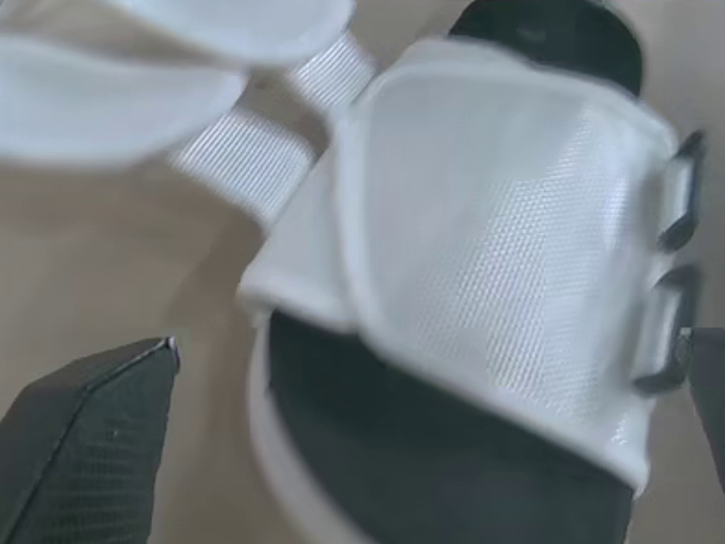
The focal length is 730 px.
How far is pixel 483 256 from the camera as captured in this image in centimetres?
14.6

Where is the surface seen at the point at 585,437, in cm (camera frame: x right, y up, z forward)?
(4.1, -3.0, 13.1)

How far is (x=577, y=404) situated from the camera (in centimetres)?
13.4

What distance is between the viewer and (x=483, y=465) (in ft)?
0.432

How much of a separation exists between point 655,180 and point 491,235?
0.050 m

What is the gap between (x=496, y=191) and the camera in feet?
0.517

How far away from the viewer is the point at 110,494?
7.3 centimetres

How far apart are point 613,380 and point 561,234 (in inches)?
1.30

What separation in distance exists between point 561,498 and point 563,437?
0.45 inches

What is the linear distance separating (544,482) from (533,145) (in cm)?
7.6

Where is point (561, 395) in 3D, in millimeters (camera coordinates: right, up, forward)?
(37, -23, 133)

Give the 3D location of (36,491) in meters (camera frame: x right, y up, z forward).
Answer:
(-0.028, -0.018, 0.060)

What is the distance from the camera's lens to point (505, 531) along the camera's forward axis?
0.125m

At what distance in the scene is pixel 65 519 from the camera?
6.3 centimetres

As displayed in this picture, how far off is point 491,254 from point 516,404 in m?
0.032

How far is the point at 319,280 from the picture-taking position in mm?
146

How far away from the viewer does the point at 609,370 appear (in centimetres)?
14.0
